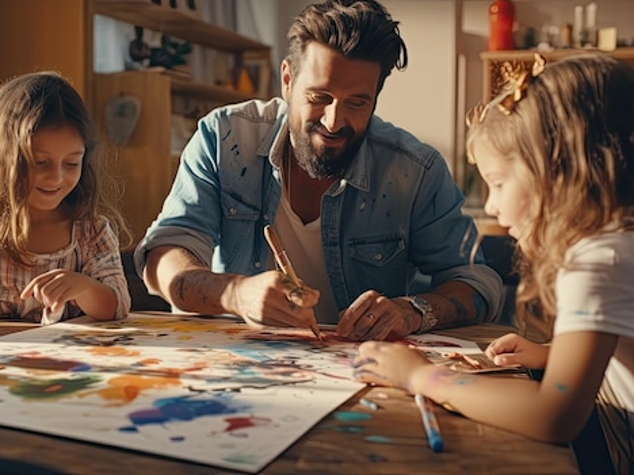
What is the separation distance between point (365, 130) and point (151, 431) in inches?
43.9

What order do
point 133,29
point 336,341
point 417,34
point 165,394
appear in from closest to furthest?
point 165,394
point 336,341
point 133,29
point 417,34

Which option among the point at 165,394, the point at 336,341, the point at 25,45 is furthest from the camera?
the point at 25,45

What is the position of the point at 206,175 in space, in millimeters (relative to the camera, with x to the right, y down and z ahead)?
(-250, -141, 1909)

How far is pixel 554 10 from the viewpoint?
4816mm

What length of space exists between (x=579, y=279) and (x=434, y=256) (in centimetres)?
94

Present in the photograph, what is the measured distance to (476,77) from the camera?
4.90 metres

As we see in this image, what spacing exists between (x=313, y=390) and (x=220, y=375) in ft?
0.42

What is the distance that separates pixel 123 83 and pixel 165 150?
1.06 feet

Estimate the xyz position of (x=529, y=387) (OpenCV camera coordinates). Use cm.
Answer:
(23, 16, 91)

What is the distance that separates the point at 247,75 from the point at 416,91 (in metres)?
0.99

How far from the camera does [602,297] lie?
893 millimetres

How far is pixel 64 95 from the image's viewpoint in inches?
67.2

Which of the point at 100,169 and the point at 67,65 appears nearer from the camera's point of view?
the point at 100,169

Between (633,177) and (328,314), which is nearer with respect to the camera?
(633,177)

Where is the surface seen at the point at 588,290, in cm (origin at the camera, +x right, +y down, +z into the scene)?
(28, 6, 90)

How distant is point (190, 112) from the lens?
4.07 metres

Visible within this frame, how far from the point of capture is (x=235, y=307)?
58.5 inches

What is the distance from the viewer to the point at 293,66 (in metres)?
1.81

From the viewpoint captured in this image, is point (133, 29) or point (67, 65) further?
point (133, 29)

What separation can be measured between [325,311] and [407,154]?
1.30 feet

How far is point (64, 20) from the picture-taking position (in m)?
3.09

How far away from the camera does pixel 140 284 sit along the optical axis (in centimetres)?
211
